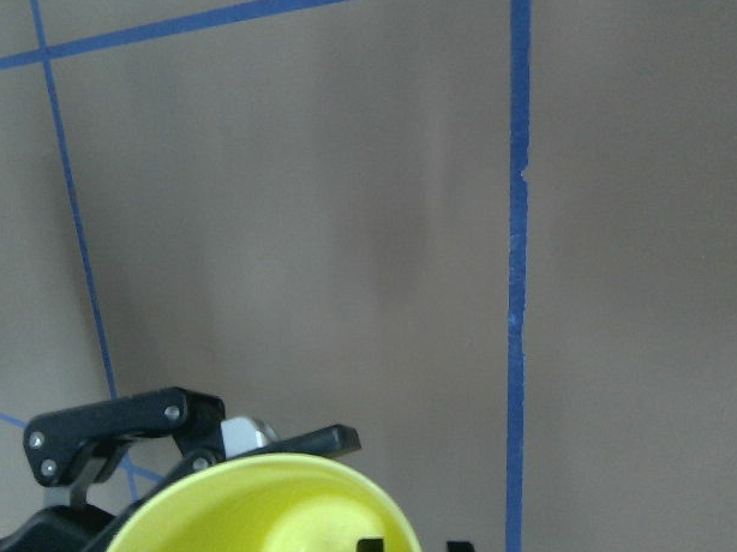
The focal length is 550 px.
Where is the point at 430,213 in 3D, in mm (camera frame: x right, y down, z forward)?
(36, -37, 322)

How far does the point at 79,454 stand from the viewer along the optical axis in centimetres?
22.2

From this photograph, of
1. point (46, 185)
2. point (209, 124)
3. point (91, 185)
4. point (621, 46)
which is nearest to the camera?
point (621, 46)

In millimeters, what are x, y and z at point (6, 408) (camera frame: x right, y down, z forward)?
(-441, 162, 674)

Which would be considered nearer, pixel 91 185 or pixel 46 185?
pixel 91 185

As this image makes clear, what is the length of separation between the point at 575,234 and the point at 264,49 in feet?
0.723

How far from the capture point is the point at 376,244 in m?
0.346

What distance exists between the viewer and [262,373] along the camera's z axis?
43.1 centimetres

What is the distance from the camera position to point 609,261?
279 millimetres

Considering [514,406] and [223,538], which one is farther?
[514,406]

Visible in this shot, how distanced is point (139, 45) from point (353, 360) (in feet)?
0.906

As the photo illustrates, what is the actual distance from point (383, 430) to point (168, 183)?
24.6 centimetres

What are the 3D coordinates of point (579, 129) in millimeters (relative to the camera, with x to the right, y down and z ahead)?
(103, -72, 270)

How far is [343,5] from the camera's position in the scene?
31.4 centimetres

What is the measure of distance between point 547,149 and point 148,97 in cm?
29.6

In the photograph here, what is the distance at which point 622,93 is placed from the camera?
0.841 ft

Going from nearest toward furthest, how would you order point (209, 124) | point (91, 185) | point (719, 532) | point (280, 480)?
point (280, 480) → point (719, 532) → point (209, 124) → point (91, 185)

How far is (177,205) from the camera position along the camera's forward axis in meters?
0.428

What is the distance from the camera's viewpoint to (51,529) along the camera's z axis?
214 millimetres

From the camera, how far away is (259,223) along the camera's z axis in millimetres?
391

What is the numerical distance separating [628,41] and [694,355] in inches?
6.03

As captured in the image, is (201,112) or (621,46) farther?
(201,112)

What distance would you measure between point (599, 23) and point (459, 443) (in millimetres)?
251
